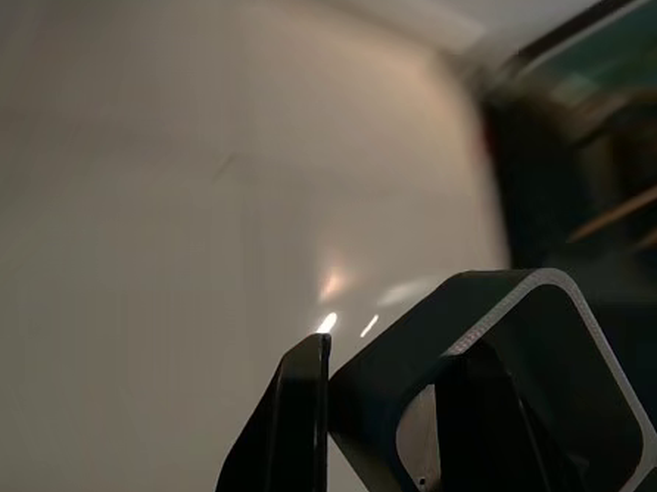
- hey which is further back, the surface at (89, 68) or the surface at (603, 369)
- the surface at (89, 68)
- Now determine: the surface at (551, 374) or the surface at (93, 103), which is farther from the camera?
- the surface at (93, 103)
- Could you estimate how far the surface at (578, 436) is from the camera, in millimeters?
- about 108 millimeters
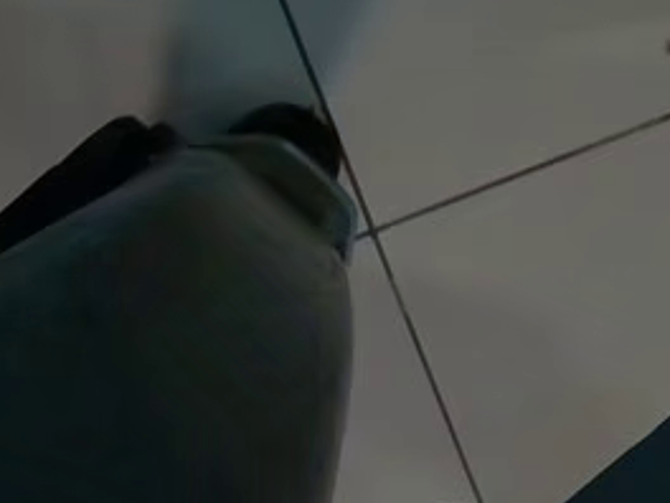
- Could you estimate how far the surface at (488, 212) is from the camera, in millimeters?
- about 638 millimeters
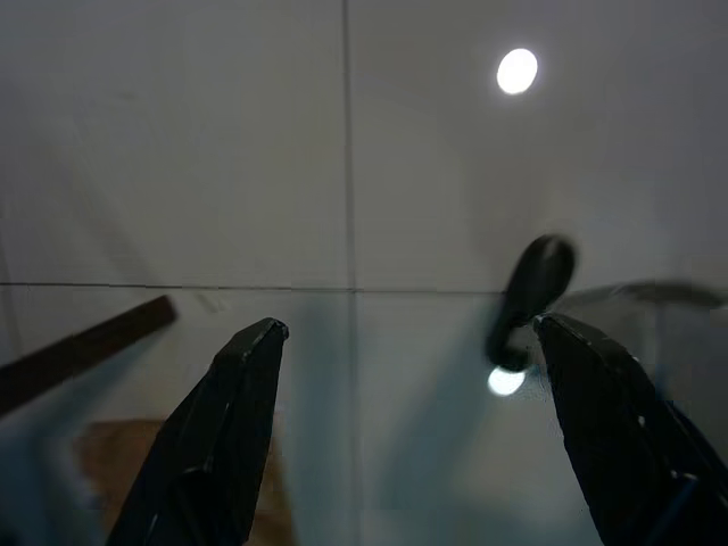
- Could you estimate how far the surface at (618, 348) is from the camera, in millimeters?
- about 90 millimeters
